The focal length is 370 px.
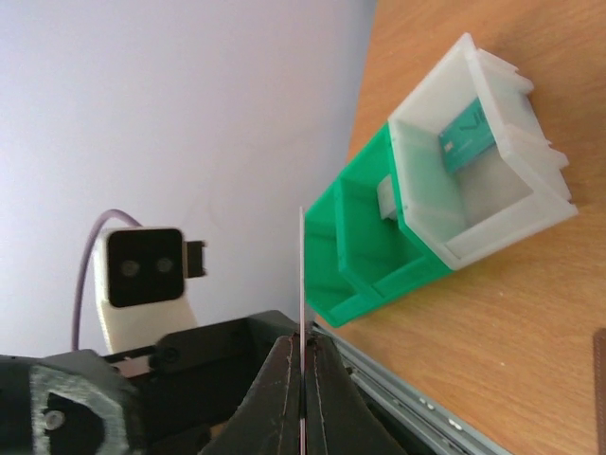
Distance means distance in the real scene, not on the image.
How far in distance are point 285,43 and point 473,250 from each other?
1.830 ft

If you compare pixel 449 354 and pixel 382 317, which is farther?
pixel 382 317

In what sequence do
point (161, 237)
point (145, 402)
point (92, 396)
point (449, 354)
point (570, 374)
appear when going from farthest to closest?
point (449, 354)
point (570, 374)
point (161, 237)
point (145, 402)
point (92, 396)

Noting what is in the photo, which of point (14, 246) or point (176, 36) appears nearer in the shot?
point (14, 246)

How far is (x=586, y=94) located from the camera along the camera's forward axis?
0.987 feet

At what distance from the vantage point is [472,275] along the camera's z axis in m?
0.37

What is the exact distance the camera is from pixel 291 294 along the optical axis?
737 mm

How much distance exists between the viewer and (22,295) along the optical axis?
0.57 metres

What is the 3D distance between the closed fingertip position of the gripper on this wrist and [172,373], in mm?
120

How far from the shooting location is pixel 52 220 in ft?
1.89

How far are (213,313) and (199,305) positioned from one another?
30mm

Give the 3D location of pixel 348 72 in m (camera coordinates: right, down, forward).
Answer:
(0.099, -0.310, 0.756)

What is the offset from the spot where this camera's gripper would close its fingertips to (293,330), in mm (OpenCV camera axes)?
(-4, 17, 83)

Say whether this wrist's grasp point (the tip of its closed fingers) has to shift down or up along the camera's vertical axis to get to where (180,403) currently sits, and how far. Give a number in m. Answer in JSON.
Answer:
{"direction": "down", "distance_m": 0.054}

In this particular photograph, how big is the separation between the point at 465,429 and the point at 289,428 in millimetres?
366

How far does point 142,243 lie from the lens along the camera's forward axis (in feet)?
0.66

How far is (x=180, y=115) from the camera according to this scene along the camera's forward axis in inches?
25.21

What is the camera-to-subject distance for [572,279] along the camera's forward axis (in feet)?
0.93

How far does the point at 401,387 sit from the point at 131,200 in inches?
19.56

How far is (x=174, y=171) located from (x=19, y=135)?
8.92 inches

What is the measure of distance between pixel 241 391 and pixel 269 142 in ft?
1.83

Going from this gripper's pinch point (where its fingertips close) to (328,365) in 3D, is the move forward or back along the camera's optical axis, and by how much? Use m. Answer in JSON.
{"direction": "back", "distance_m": 0.021}

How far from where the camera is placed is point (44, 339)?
590 millimetres

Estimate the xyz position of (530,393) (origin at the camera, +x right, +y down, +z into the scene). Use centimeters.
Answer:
(18.5, 13.6, 29.6)

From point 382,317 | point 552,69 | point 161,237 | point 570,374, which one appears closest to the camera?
point 161,237

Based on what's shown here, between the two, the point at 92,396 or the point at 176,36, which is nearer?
the point at 92,396

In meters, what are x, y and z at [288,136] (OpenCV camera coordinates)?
(-0.023, -0.170, 0.715)
